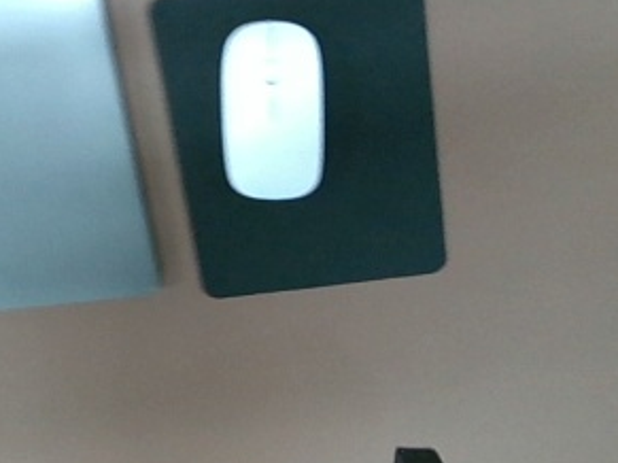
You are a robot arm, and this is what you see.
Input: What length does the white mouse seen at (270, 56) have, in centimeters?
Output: Approximately 11.0 cm
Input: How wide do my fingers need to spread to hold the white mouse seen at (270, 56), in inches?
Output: Approximately 2.4 in
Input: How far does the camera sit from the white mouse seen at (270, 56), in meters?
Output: Approximately 0.489 m
